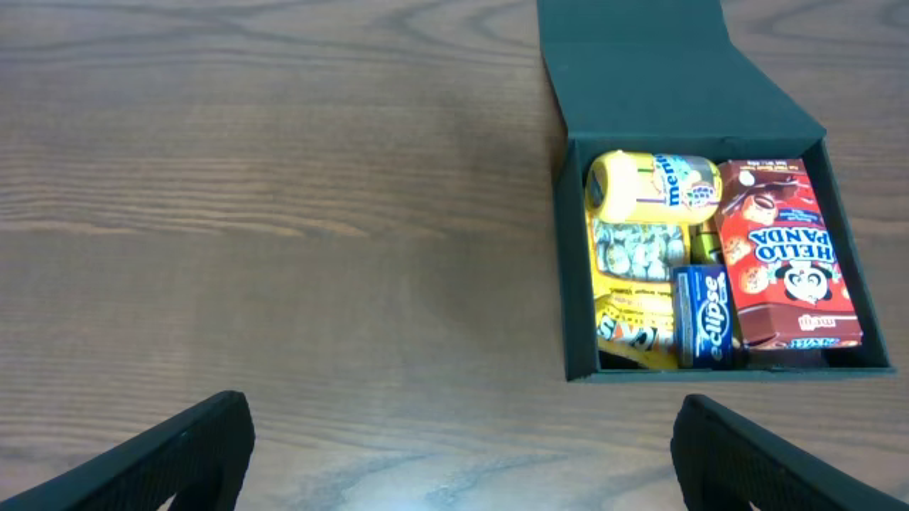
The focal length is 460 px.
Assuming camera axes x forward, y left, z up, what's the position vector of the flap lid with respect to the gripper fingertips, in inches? (12.9, -7.2, 7.8)
